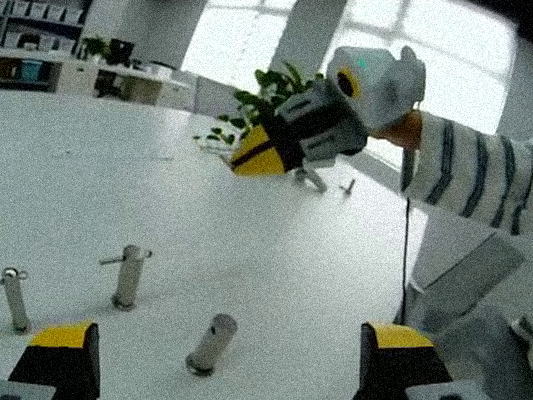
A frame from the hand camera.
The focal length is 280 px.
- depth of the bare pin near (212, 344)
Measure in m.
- about 0.19 m
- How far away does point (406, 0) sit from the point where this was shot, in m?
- about 2.03 m
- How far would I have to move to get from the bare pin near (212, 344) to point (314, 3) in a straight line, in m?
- about 3.31 m
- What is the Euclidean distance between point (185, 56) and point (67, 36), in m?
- about 2.14 m
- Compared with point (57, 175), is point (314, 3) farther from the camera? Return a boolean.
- true
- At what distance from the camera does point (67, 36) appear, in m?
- about 3.26 m
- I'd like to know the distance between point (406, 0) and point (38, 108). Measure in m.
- about 3.05 m
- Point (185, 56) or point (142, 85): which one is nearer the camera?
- point (142, 85)
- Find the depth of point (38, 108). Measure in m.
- about 0.57 m
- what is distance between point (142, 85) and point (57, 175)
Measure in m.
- about 3.33 m
